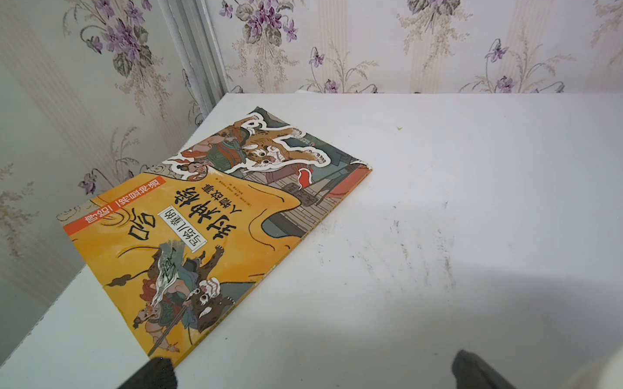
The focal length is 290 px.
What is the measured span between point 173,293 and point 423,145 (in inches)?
10.56

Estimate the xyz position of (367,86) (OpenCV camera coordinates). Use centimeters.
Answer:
(8.3, -14.9, 43.6)

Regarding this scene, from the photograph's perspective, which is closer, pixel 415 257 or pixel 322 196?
pixel 415 257

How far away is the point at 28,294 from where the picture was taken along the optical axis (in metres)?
0.262

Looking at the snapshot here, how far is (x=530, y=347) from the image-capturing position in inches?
6.60

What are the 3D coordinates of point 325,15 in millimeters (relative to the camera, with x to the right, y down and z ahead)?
(18, -223, 398)

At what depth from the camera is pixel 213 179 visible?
29.0cm

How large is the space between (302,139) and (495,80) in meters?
0.275

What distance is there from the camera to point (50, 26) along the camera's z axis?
0.273 m

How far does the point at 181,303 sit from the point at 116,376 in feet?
0.174

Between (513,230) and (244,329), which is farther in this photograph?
(513,230)

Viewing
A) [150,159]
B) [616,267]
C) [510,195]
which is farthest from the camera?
[150,159]

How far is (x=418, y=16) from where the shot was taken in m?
0.372

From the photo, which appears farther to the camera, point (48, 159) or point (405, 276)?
point (48, 159)

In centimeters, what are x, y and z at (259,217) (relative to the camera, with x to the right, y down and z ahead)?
(-4.6, 1.9, 25.6)

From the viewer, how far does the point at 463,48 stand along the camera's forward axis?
379 millimetres

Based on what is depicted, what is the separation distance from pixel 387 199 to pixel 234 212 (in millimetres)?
138

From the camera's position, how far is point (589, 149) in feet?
0.907

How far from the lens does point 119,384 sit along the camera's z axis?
18.1cm

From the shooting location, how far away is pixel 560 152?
0.913 ft

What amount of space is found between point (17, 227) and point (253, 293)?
21.8cm

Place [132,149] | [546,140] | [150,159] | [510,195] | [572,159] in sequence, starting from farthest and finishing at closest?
[150,159] → [132,149] → [546,140] → [572,159] → [510,195]

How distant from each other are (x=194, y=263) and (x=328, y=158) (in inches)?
6.18
